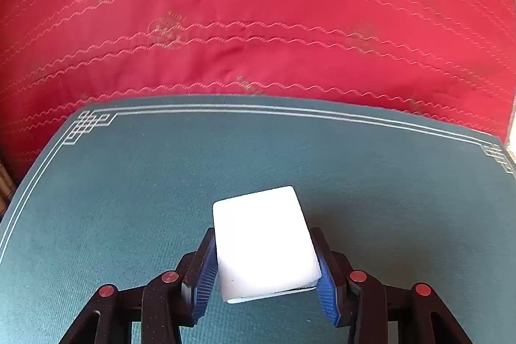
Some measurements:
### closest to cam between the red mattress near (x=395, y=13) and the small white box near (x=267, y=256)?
It's the small white box.

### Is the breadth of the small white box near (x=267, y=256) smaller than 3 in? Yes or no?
Yes

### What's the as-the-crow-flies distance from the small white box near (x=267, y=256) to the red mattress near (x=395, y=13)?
Looks like 404 mm.

